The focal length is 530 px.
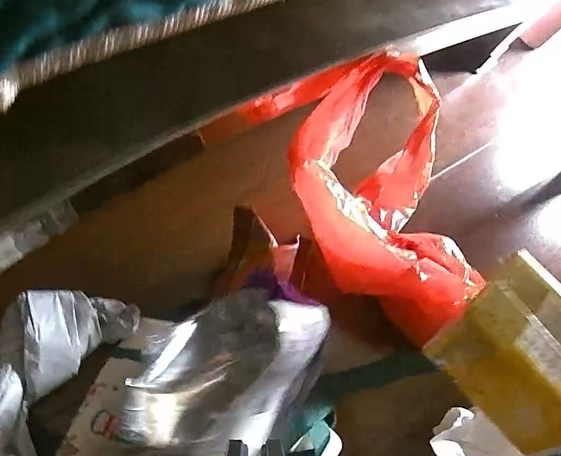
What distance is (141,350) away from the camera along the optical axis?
25.5 cm

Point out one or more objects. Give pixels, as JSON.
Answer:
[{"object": "purple-printed foil wrapper", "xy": [231, 366]}]

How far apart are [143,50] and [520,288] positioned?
186 millimetres

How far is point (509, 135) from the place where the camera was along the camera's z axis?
0.426m

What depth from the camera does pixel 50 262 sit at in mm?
281

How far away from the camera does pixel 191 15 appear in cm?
12.2

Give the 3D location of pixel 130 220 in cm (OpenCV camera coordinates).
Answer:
(-8.8, -0.6, 30.2)

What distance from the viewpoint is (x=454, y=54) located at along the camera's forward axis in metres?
0.433

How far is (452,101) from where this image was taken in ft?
1.368

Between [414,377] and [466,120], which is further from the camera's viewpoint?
[466,120]

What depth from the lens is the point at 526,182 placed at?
41.4 cm

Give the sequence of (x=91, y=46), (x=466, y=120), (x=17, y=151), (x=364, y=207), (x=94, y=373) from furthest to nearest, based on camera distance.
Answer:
(x=466, y=120)
(x=364, y=207)
(x=94, y=373)
(x=17, y=151)
(x=91, y=46)

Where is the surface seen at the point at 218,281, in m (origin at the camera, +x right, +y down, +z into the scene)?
(-0.036, 0.031, 0.303)

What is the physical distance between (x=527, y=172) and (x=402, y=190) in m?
0.162

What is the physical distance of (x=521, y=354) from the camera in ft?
0.576

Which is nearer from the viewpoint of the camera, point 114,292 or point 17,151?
point 17,151

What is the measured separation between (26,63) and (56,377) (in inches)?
7.59

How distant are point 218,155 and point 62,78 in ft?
0.456
